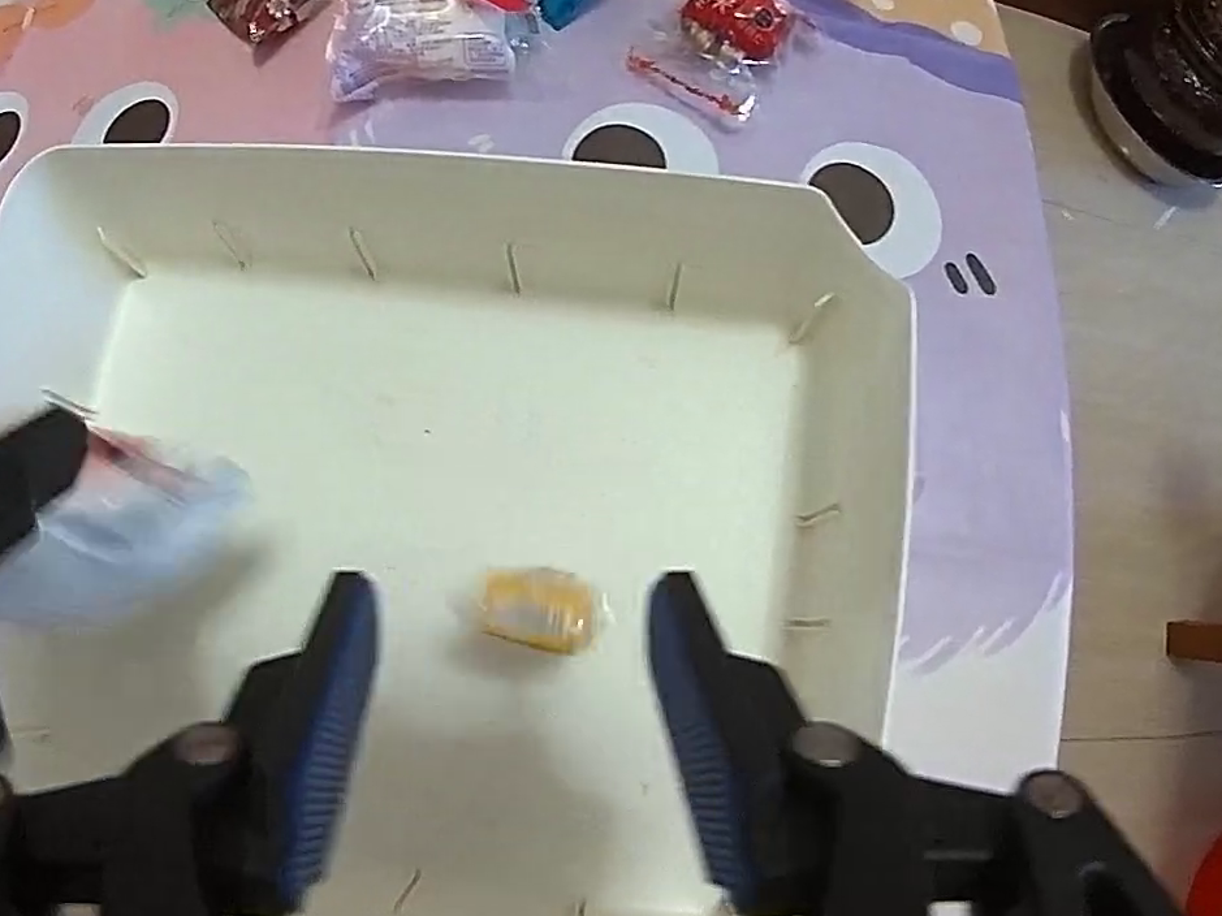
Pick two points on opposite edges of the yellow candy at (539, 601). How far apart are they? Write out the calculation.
Actual size ~ 2.6 cm
Edges: (527, 647), (549, 569)
Size in the image = sqrt((549 - 527)**2 + (647 - 569)**2) = 81 px
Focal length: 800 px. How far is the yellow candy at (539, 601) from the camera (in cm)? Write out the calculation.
Depth = focal length * actual size / size in the image = 800 * 2.6 / 81 = 25.7 cm
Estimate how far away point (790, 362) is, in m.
0.290
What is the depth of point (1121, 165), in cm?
102.0
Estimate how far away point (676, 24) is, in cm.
34.8
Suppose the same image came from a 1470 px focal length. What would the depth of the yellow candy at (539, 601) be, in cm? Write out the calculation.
Depth = focal length * actual size / size in the image = 1470 * 2.6 / 81 = 47.2 cm
